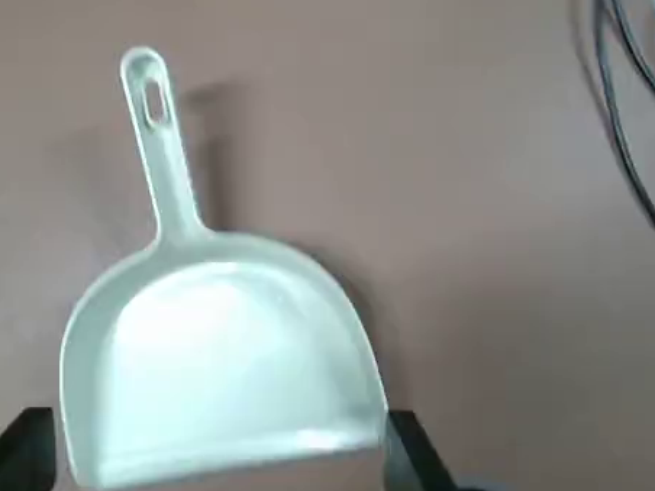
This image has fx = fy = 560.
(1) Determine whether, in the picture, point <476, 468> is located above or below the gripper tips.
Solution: below
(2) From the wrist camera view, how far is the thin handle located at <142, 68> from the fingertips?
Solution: roughly 26.7 cm
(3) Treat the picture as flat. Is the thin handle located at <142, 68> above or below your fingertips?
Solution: above
